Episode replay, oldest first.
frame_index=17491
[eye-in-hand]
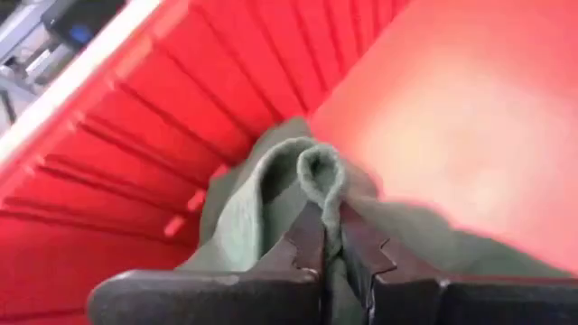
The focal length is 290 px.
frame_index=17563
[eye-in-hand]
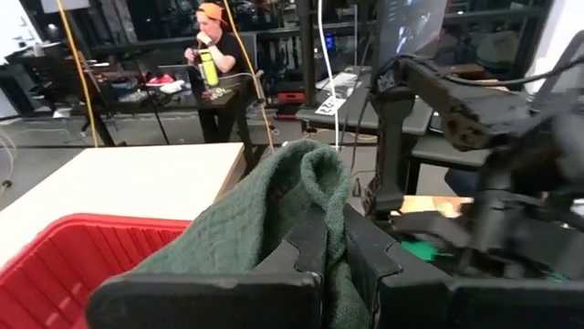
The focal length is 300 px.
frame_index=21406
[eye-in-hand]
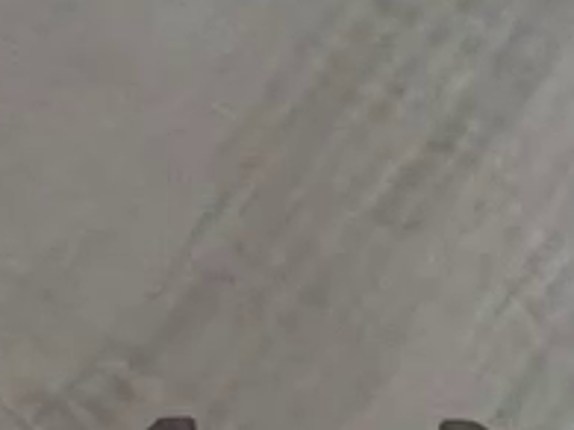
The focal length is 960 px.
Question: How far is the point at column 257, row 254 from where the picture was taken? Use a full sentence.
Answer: The estimated depth of the point at column 257, row 254 from the camera is 147 mm.

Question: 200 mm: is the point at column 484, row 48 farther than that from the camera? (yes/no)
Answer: No

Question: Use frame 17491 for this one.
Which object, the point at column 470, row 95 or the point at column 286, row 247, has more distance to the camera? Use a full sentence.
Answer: When the point at column 470, row 95 and the point at column 286, row 247 are compared by camera distance, the farther is the point at column 470, row 95.

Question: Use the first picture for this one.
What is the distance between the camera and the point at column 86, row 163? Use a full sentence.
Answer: The photo places the point at column 86, row 163 at a depth of 184 mm.

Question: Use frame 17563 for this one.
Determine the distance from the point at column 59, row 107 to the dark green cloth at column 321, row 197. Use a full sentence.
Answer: The real-world distance between the point at column 59, row 107 and the dark green cloth at column 321, row 197 is approximately 1890 mm.

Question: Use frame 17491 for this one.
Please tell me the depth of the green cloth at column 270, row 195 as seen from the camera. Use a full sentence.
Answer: Measured from the camera, the green cloth at column 270, row 195 is 125 mm away.

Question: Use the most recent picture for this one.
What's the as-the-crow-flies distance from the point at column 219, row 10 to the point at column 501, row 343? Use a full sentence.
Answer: The vector from the point at column 219, row 10 to the point at column 501, row 343 has a length of 68 mm.

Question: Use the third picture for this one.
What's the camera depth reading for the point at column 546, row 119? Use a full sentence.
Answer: Looking through the camera, the point at column 546, row 119 is about 147 mm away.

